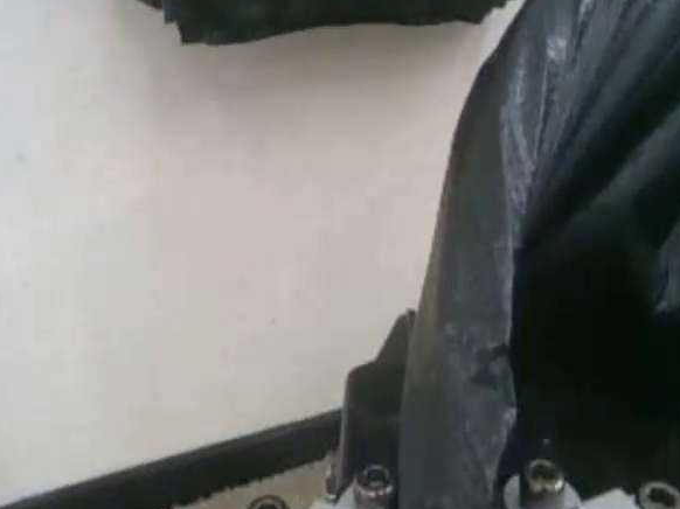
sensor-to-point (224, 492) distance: 666 mm
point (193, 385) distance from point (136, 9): 289 mm
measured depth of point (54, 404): 562 mm
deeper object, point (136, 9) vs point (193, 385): point (193, 385)
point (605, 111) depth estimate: 145 mm
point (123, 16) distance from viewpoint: 444 mm
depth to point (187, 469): 644 mm
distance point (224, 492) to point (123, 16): 408 mm
